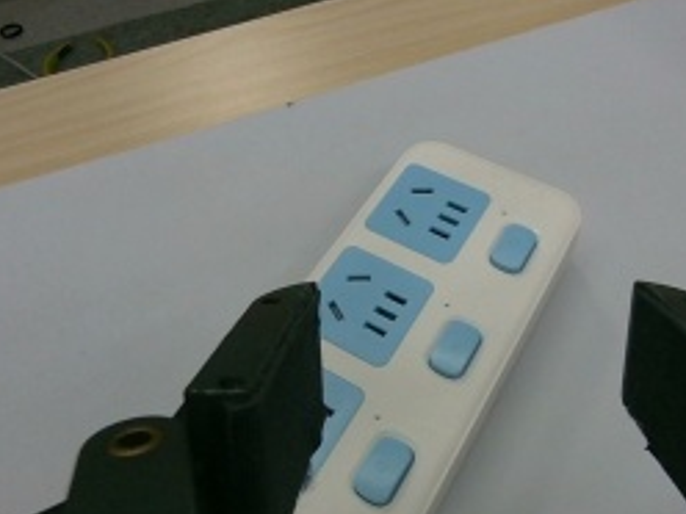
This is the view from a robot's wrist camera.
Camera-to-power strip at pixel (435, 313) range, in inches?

7.4 inches

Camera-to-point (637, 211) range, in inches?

9.2 inches

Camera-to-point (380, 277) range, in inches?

7.7 inches

